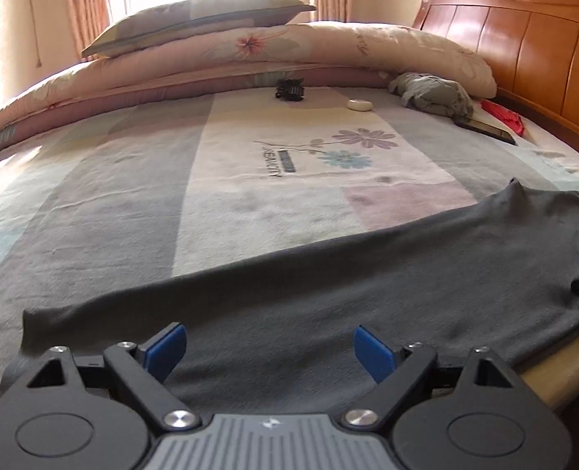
> Depth check: is point (359,256) in front of point (450,36) from the camera's point of view?
yes
> Where in the image can you see a soft garment? If it isn't there, say 'skip'.
(316,274)
> Where in the image do you see the pastel patchwork bed sheet, and how far from the camera (in inches)? If it isn't there, say 'skip'.
(141,208), 12.3 in
